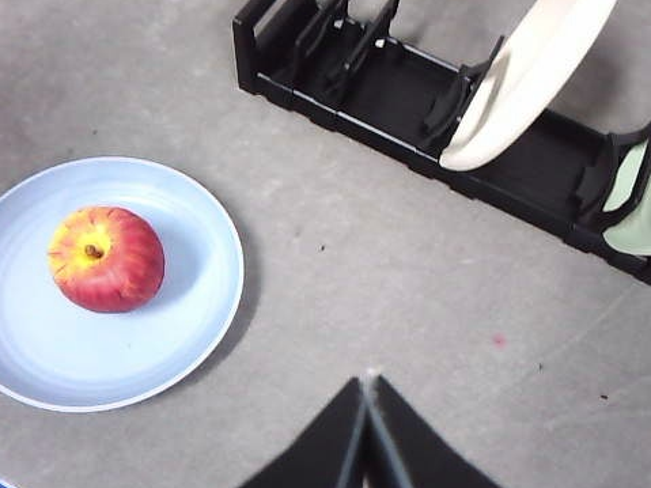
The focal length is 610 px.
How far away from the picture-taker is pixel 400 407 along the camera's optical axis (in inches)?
4.36

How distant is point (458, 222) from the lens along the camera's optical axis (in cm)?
52.6

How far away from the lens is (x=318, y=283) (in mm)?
494

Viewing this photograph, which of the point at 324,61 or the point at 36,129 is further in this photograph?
the point at 324,61

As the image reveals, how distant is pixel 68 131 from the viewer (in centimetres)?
54.0

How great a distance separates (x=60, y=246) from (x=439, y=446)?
14.81 inches

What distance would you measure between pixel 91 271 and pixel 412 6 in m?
0.422

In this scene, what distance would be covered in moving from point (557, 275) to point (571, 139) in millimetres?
140

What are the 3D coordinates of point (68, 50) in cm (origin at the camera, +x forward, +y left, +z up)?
(57.9, 22.9, 17.2)

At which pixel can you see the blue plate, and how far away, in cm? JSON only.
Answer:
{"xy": [21, 330], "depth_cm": 46.1}

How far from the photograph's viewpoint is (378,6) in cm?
63.6

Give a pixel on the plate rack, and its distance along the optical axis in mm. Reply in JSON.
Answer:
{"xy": [386, 84], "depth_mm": 581}

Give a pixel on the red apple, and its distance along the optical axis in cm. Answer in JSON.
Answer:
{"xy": [109, 258], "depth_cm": 41.5}

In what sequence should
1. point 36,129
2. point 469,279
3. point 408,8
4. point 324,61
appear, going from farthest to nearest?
point 408,8 > point 324,61 > point 36,129 > point 469,279

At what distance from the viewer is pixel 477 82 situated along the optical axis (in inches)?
19.37

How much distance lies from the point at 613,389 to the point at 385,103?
1.038 feet

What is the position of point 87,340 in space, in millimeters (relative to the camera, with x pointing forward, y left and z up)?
(460, 173, -71)

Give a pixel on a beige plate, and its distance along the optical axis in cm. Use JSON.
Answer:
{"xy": [544, 50], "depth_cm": 37.0}

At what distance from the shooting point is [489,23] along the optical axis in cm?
63.5

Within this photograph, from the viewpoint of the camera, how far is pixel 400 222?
1.715ft
